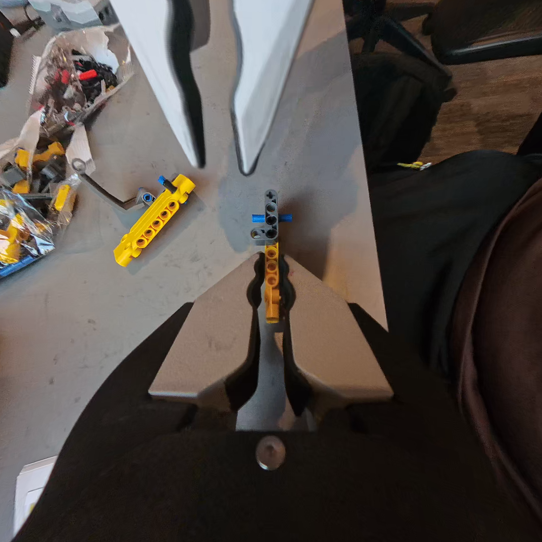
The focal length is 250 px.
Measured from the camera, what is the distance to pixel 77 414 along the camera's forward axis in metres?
0.15

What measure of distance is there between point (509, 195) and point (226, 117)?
257 mm

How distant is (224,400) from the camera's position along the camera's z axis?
2.65 inches

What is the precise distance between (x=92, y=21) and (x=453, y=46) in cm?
32.8

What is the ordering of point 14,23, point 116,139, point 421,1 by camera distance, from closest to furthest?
point 116,139 → point 14,23 → point 421,1

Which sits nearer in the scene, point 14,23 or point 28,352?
point 28,352

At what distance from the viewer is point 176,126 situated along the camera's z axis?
104 mm

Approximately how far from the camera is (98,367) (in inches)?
6.22

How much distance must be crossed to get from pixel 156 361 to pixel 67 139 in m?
0.26

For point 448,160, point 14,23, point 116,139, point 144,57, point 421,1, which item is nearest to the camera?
point 144,57

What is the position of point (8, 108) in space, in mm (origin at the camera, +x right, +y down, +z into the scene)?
(-266, -164, 259)

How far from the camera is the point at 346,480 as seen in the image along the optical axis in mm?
44

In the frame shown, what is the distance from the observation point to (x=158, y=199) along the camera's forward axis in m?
0.18

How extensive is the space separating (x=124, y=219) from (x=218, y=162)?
85 millimetres

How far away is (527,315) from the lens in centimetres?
16.2

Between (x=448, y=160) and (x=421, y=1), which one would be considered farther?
(x=421, y=1)

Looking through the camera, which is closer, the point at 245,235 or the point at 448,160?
the point at 245,235

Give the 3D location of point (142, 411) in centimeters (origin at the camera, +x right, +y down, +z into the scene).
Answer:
(-3.2, 3.5, 6.0)

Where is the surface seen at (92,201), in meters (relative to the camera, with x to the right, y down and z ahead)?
(-0.145, -0.056, 0.204)

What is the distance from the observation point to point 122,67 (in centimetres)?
23.8

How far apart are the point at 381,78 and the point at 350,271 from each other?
59.1 centimetres

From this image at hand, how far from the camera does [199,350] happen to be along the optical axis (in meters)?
0.07

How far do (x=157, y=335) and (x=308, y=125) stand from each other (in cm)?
18.9
